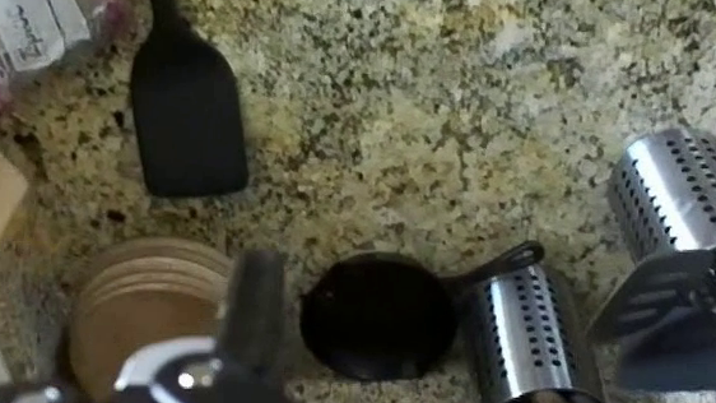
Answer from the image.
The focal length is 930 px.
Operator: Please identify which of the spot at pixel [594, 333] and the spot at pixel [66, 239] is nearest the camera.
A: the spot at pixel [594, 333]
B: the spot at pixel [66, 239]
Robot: A
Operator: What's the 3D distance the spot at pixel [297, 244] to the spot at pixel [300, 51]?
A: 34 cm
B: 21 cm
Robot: B
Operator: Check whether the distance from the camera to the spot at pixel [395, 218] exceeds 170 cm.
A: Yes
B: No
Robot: B
